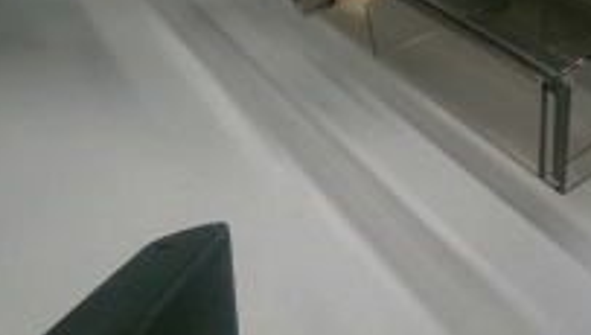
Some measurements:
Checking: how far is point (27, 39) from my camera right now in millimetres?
312

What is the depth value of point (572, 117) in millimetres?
127

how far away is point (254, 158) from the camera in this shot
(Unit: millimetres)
219

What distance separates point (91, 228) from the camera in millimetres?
205

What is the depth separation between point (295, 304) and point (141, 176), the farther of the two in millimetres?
54

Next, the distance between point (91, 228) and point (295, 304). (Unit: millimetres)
74

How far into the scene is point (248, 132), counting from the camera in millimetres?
231

